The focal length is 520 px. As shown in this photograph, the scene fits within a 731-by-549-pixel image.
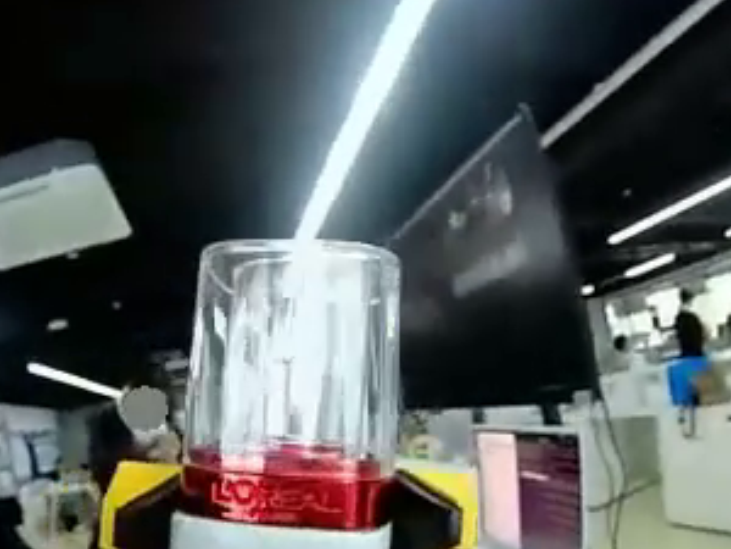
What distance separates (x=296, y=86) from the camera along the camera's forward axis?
260.4 cm

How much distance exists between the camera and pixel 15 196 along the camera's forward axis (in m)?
2.093

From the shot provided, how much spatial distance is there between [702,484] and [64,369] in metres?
6.347

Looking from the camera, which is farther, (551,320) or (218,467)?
(551,320)

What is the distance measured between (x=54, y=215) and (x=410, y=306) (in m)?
2.247

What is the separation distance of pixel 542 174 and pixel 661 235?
247.68 inches

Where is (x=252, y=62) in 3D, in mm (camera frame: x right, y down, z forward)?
(-501, -1057, 2333)

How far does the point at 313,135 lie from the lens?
3.069 meters

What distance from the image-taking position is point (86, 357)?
5.377 metres

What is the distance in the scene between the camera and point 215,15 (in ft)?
6.518

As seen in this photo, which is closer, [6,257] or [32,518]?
[6,257]

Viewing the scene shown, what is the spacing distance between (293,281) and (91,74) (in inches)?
97.24

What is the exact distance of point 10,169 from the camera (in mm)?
2070

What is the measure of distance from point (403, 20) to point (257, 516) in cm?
211.3

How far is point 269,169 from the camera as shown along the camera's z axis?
10.790ft

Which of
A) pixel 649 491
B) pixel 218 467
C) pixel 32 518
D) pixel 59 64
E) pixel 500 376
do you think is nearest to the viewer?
pixel 218 467

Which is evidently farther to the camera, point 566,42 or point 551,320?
point 566,42

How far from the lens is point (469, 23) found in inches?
96.61

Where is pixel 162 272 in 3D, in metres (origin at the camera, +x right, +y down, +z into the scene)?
(-1.767, -0.060, 4.282)

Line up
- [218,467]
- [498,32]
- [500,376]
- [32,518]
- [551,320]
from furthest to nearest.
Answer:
[32,518], [498,32], [500,376], [551,320], [218,467]

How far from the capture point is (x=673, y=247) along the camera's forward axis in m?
5.797

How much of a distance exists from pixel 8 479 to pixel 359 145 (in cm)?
533.4

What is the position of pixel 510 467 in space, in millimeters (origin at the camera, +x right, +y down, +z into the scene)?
(264, 322, 834)
